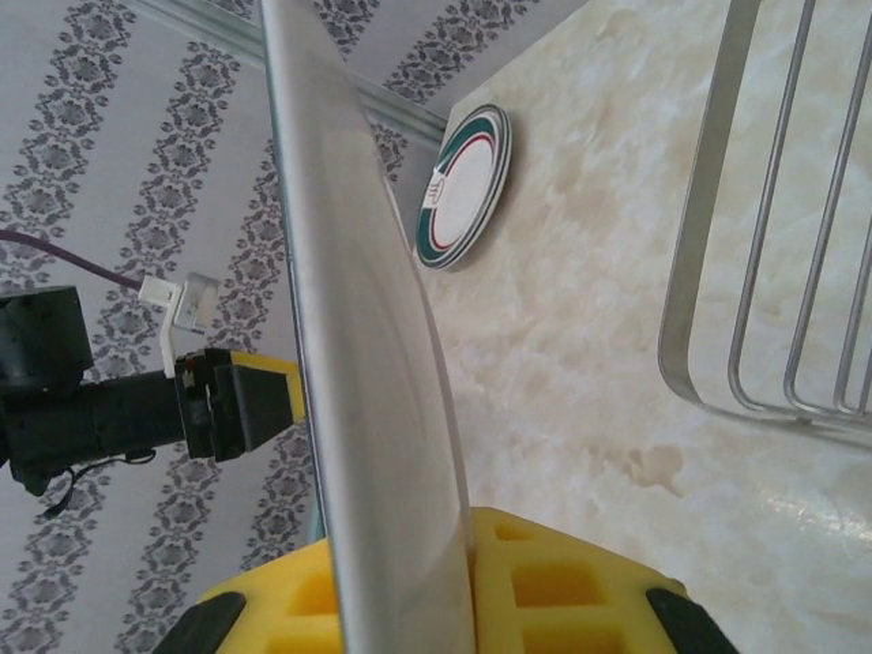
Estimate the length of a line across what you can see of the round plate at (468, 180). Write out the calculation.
Real size ≈ 19.1 cm
Opposite edges: (435, 267), (495, 106)
Apparent size = √((495 - 435)² + (267 - 106)²) = 172 px
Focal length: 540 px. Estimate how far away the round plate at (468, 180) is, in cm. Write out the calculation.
Depth = focal length × real size / apparent size = 540 × 19.1 / 172 = 60.0 cm
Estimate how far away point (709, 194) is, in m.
0.336
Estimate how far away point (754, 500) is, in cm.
26.0
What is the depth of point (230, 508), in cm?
77.0
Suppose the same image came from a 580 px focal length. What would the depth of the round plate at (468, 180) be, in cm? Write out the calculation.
Depth = focal length × real size / apparent size = 580 × 19.1 / 172 = 64.4 cm
